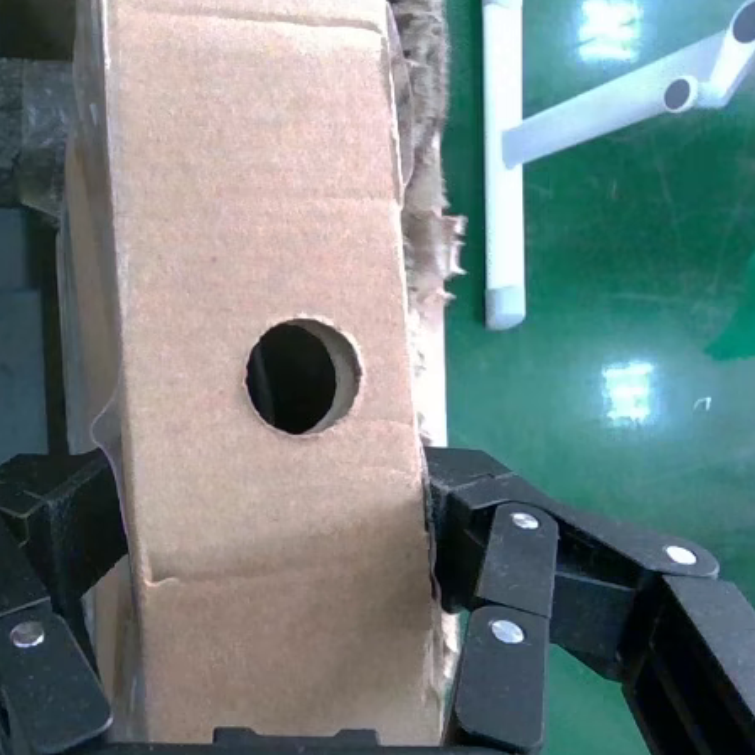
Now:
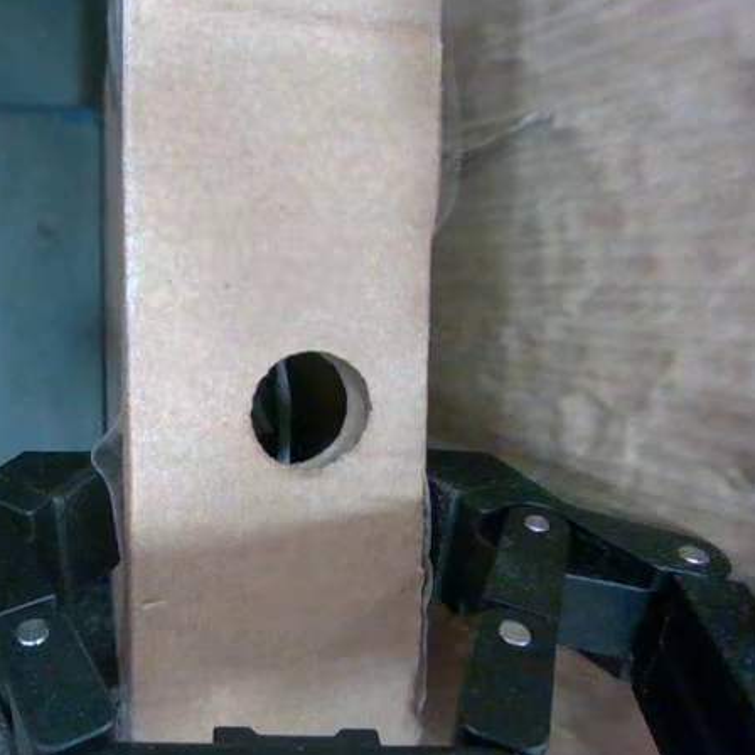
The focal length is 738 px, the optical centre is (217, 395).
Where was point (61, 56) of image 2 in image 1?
[11, 255]
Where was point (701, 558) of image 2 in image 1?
on the gripper
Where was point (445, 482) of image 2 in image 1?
on the gripper
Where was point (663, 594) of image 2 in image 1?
on the gripper
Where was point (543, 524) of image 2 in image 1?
on the gripper
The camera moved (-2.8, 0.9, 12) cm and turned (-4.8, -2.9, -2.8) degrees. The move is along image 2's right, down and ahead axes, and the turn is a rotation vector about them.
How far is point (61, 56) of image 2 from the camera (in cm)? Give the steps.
Same point in image 1: (11, 255)
Lens distortion: small
Without the rotation = (11, 255) rotated by (4.8, 2.9, 2.8) degrees = (56, 183)
Disparity in y = 183 - 56 = 127 px
Pixels from centre = 183 - 395 = -212 px
Depth = (focal length * move down - pixels from centre * move ahead) / disparity = (738 * 0.9 - (-212) * 12) / 127 = (664.2 - (-2544)) / 127 = 3208.2 / 127 = 25.3 cm
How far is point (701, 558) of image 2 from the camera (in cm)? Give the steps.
Same point in image 1: it moves with the camera, so can't triangulate
Depth: about 10.4 cm
